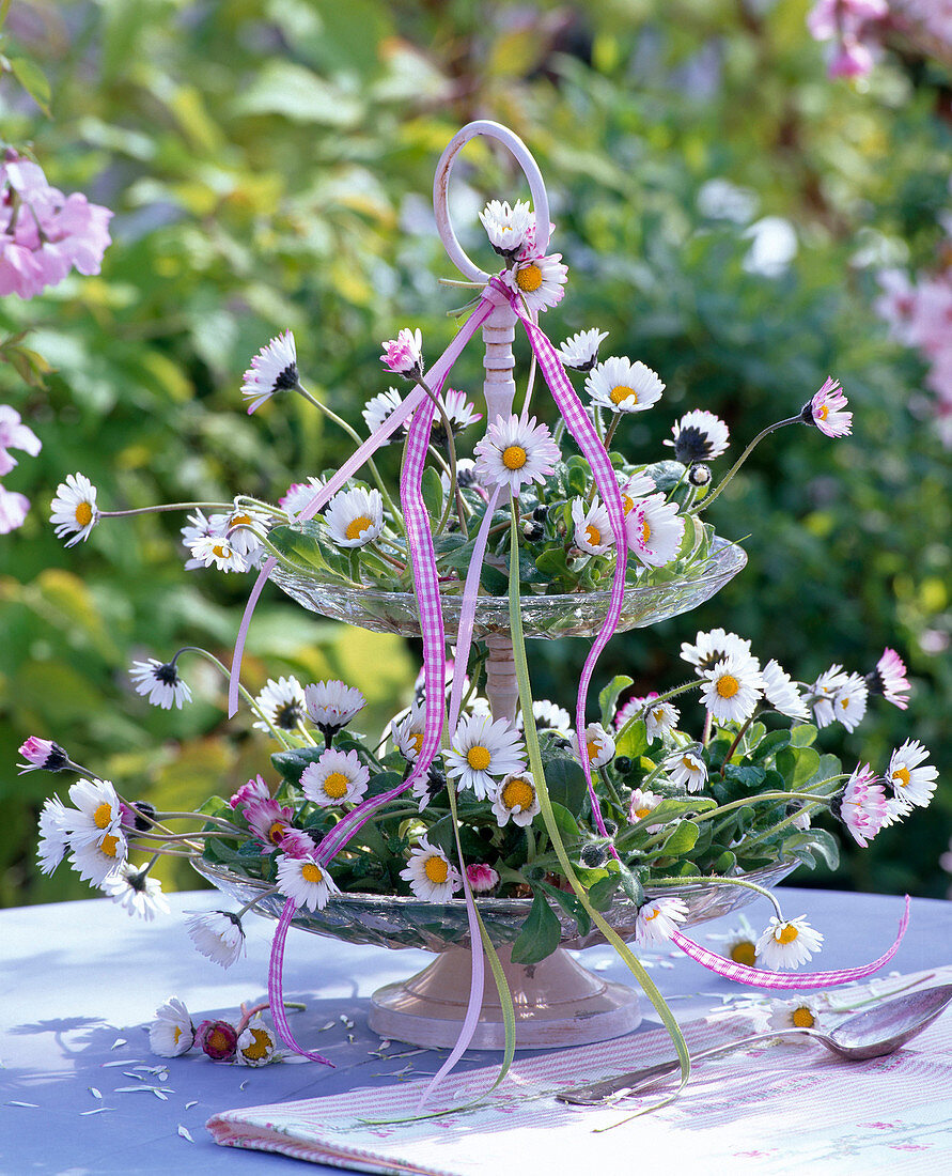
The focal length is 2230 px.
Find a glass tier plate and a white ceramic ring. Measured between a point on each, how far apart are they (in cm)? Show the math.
Glass tier plate: pixel (494, 913), depth ≈ 78.9 cm
White ceramic ring: pixel (445, 189), depth ≈ 82.5 cm
Gap in the image plane ≈ 26.2 cm
Depth gap = 82.5 − 78.9 = 3.6 cm
Total distance = √(gap in the image plane² + depth gap²) = √(26.2² + 3.6²) = 26.4 cm
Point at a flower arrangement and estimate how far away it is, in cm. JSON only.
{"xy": [458, 730], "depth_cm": 76.6}
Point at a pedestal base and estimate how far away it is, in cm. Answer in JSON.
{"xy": [536, 1004], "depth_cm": 85.3}
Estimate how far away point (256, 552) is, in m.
0.827
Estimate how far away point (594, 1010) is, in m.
0.857
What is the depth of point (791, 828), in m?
0.838
